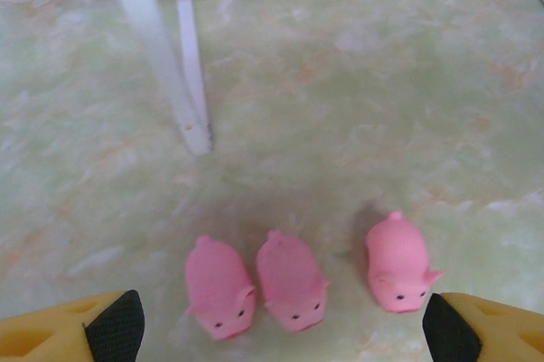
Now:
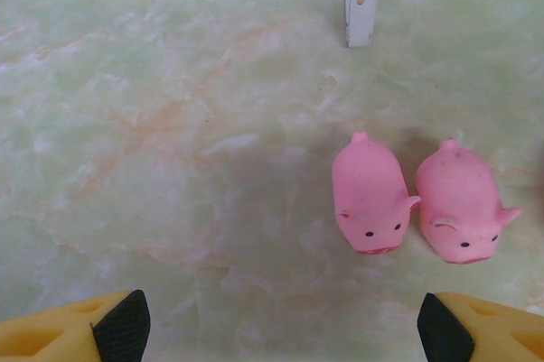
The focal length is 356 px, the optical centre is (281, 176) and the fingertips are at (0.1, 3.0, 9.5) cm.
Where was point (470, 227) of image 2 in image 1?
[294, 302]
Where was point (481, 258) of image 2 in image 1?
[314, 323]
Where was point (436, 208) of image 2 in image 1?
[267, 291]
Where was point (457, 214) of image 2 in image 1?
[283, 294]
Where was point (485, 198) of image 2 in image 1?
[304, 275]
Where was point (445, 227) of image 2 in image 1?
[276, 306]
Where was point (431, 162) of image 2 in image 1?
[262, 253]
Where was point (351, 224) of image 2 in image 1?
[204, 318]
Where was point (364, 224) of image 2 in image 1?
[213, 317]
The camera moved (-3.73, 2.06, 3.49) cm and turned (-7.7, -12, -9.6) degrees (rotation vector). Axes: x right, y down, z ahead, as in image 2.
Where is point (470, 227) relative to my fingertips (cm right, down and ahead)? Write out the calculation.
Match in image 1: (294, 302)
Lens distortion: small
With the camera's turn undone = (294, 302) rotated by (7.7, 12, 9.6) degrees = (351, 259)
Disparity in x = 351 - 470 = -119 px
Pixels from centre = 351 - 281 = 70 px
Depth = (focal length * move right - pixels from centre * move ahead) / disparity = (356 * (-3.73) - 70 * 3.49) / (-119) = (-1327.88 - 244.3) / (-119) = -1572.18 / (-119) = 13.2 cm
Right of the camera = (x - centre x) * depth / focal length = (470 - 281) * 13.2 / 356 = 7.0 cm
Down from the camera = (y - centre y) * depth / focal length = (227 - 176) * 13.2 / 356 = 1.9 cm
Offset = (right, down, depth) - fingertips = (7.0, 1.9, 13.2) - (0.1, 3.0, 9.5) = (6.9, -1.1, 3.7) cm
Between the fingers? no
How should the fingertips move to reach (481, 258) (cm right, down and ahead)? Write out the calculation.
Match in image 1: (314, 323)
Lens distortion: small
With the camera's turn undone = (314, 323) rotated by (7.7, 12, 9.6) degrees = (367, 283)
Disparity in x = 367 - 481 = -114 px
Pixels from centre = 367 - 281 = 86 px
Depth = (focal length * move right - pixels from centre * move ahead) / disparity = (356 * (-3.73) - 86 * 3.49) / (-114) = (-1327.88 - 300.14) / (-114) = -1628.02 / (-114) = 14.3 cm
Right of the camera = (x - centre x) * depth / focal length = (481 - 281) * 14.3 / 356 = 8.0 cm
Down from the camera = (y - centre y) * depth / focal length = (258 - 176) * 14.3 / 356 = 3.3 cm
Offset = (right, down, depth) - fingertips = (8.0, 3.3, 14.3) - (0.1, 3.0, 9.5) = (7.9, 0.3, 4.8) cm
Between the fingers? no
